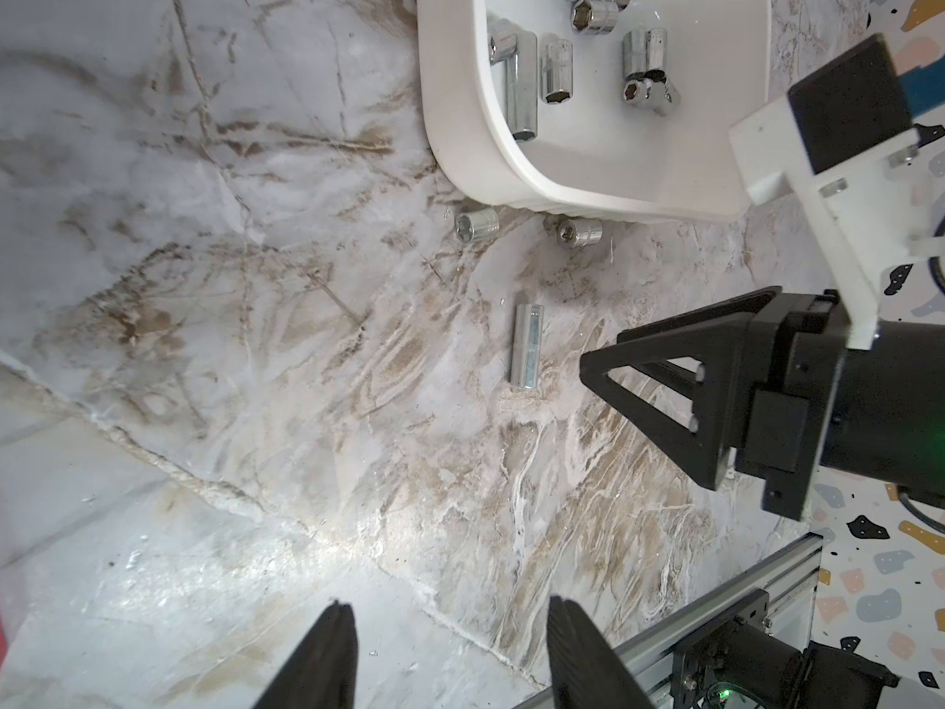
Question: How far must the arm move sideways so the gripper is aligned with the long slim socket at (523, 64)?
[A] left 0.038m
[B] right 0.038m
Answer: B

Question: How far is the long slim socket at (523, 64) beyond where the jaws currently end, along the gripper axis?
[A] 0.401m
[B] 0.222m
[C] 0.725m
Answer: B

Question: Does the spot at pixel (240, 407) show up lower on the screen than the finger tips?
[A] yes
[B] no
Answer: B

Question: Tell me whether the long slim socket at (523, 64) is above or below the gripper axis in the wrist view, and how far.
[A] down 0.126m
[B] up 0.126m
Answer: B

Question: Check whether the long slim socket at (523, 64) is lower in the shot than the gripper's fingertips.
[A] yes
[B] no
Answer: B

